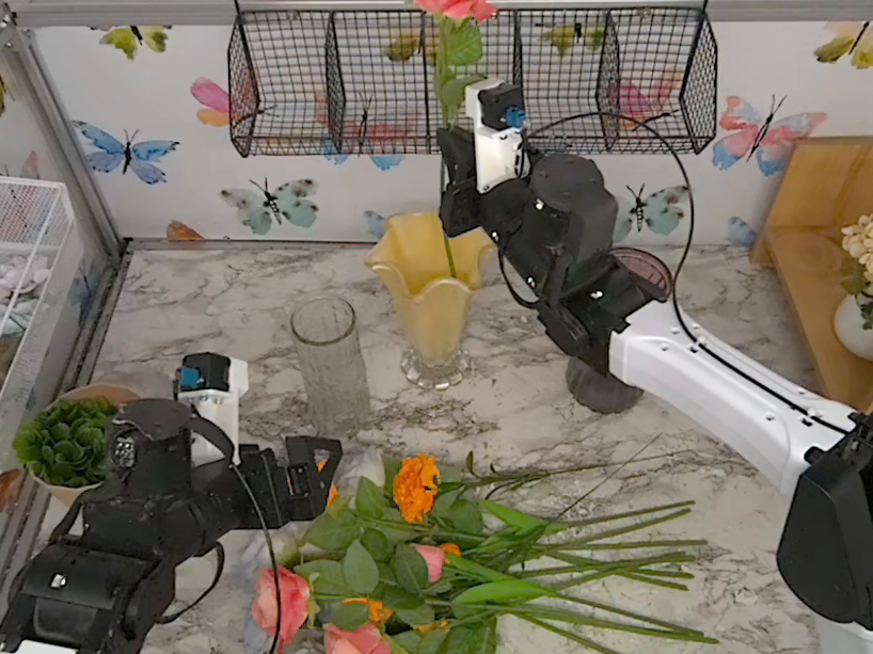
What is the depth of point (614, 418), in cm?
103.7
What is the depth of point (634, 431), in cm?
102.5
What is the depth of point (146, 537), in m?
0.53
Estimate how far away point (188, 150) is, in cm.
114.0
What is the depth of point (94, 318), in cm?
120.7
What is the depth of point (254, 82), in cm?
101.5
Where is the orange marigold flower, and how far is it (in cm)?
(416, 480), 88.0 cm
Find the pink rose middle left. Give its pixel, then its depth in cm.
(285, 595), 76.6 cm
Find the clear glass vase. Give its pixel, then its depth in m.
(324, 327), 0.955 m
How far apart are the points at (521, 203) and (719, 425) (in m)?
0.26
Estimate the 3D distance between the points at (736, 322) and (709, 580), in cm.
39.2
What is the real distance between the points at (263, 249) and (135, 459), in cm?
75.7
